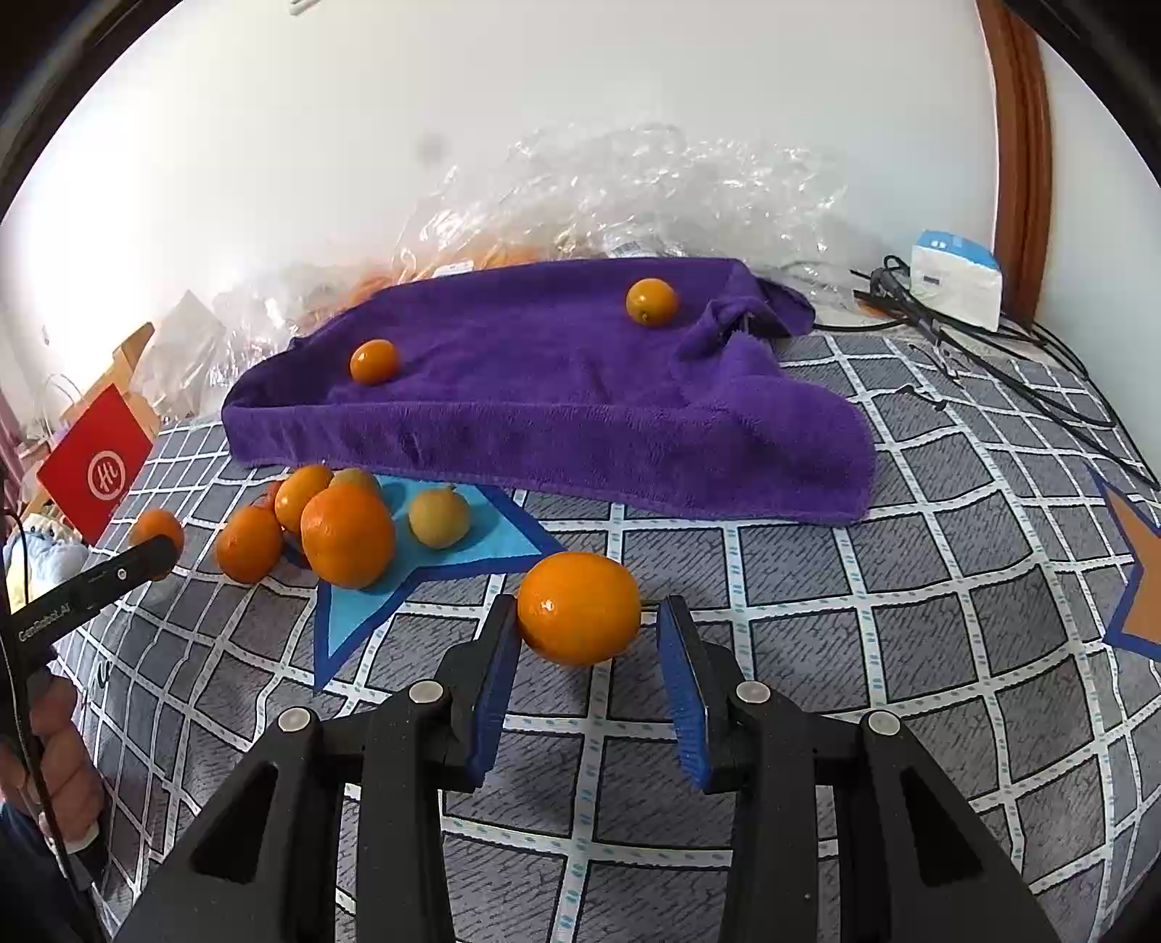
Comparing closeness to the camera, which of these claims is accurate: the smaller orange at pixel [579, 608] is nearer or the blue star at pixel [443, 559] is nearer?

the smaller orange is nearer

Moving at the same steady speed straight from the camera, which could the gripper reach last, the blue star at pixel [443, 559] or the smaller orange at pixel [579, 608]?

the blue star

